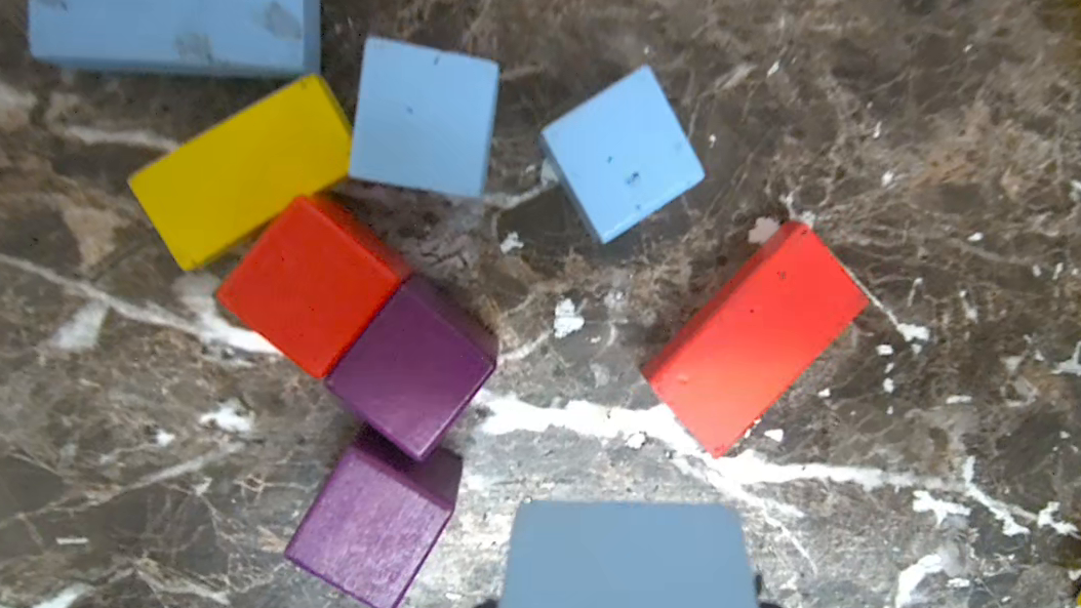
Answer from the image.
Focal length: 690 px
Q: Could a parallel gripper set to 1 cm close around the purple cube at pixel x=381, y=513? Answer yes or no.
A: No.
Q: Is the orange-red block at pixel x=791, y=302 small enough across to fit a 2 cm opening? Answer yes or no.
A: No.
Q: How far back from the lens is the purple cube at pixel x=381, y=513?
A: 16.2 cm.
